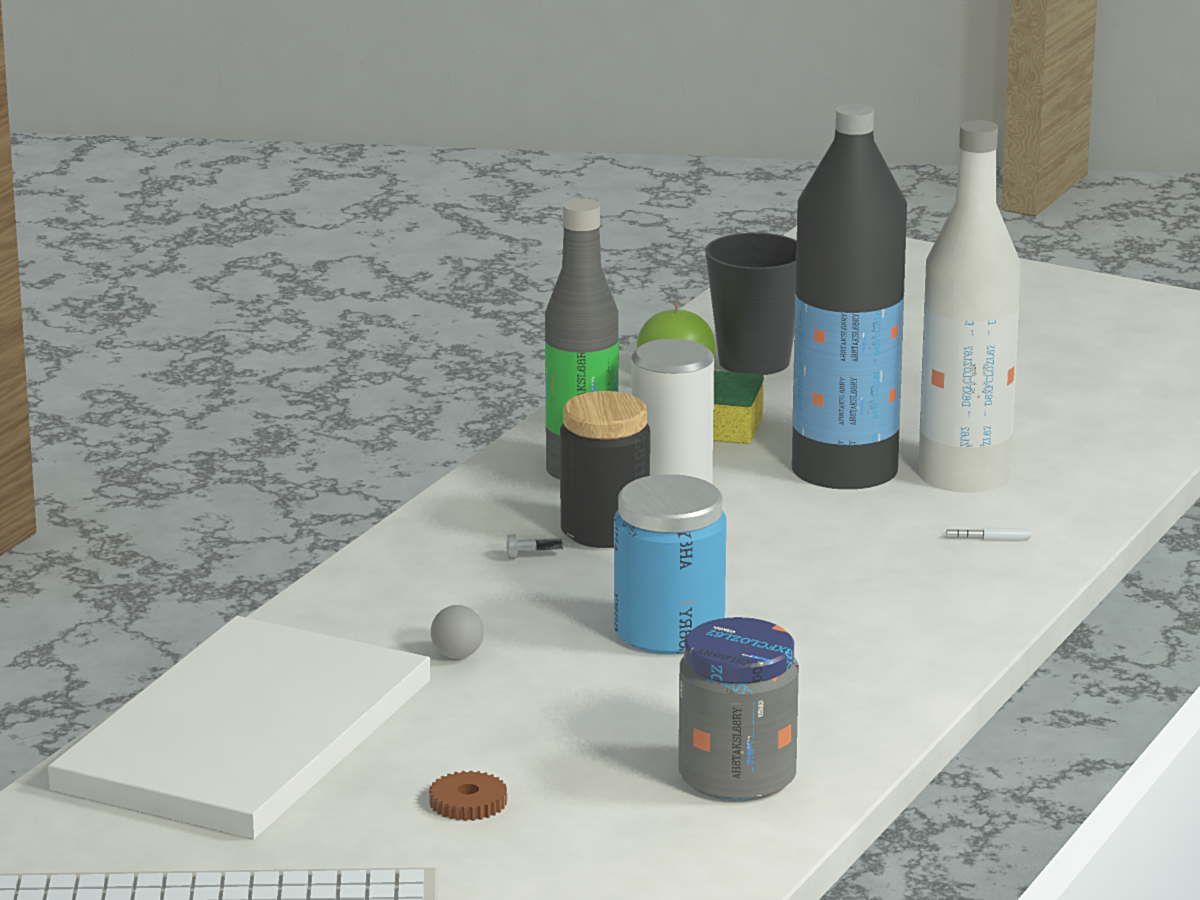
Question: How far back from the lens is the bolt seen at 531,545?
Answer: approximately 2.94 meters

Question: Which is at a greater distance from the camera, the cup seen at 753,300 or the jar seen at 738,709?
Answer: the cup

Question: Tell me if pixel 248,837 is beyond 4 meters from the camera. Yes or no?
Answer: no

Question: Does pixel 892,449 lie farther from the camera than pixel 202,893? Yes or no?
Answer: yes

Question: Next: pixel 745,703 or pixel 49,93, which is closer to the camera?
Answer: pixel 745,703

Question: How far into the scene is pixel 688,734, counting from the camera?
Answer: approximately 2.58 meters

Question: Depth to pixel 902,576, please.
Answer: approximately 2.91 meters

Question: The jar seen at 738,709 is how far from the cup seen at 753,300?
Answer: approximately 0.76 meters

